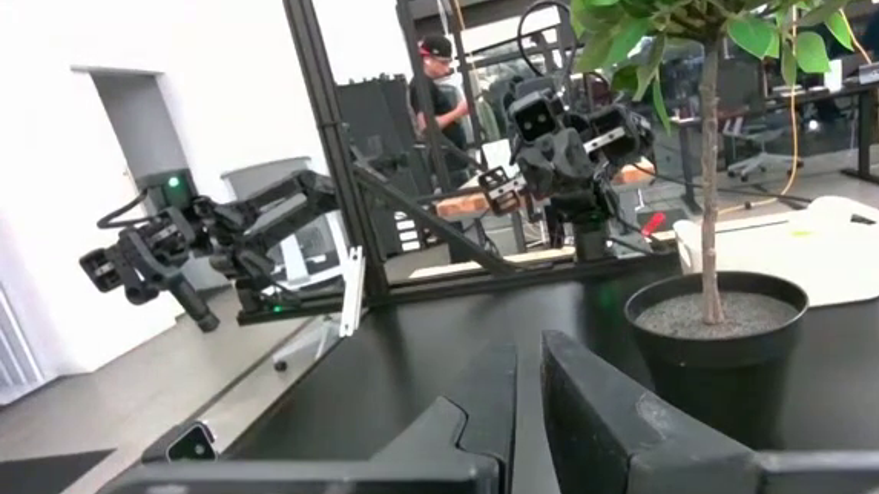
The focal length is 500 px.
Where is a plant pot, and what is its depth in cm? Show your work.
Position in the image: (717, 376)
Edges: (633, 333), (786, 367)
Apparent size = sqrt((786 - 633)^2 + (367 - 333)^2) = 157 px
Actual size ≈ 9.8 cm
Depth = focal length * actual size / apparent size = 500 * 9.8 / 157 = 31.2 cm
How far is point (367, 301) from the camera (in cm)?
83.1
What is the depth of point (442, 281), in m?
0.862
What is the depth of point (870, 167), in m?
4.020
